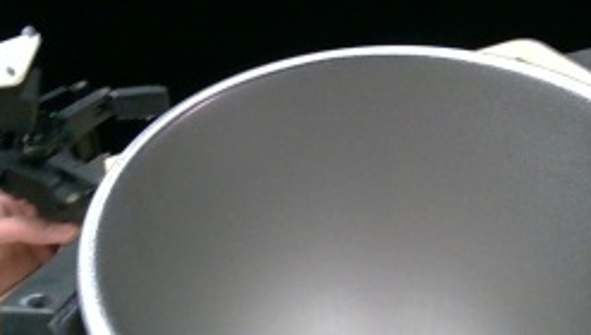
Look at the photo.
What is the distance between the spot at (41,206) and the spot at (278,187), measured point to point?
Options: 58 cm | 27 cm

27 cm

Compared with the spot at (381,312), is the spot at (587,257) farther from the camera?
Options: Yes | No

No

The spot at (41,206) is how far from the camera?
Options: 59 cm | 190 cm | 106 cm | 33 cm

33 cm

how far behind the spot at (278,187), depth-wise, is the spot at (44,159)?
Options: 12 cm | 7 cm | 23 cm | 4 cm

23 cm

How far apart, point to point, are the spot at (575,312) and the spot at (44,159)?
Options: 33 cm | 18 cm | 60 cm

33 cm

